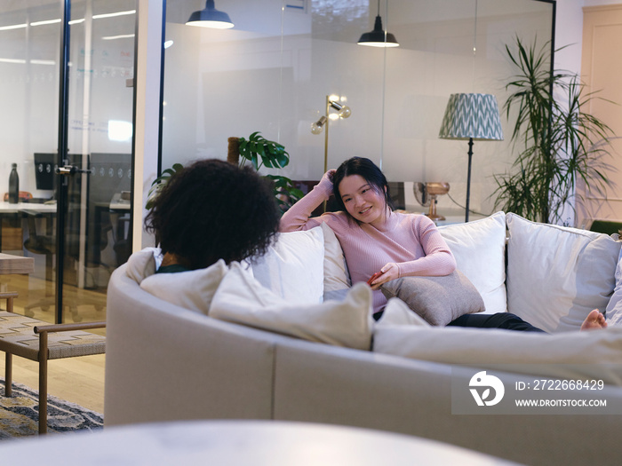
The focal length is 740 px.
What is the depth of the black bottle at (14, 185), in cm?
483.2
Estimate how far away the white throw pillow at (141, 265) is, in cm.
201.4
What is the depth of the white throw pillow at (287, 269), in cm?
258.4
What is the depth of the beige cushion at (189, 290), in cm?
166.5
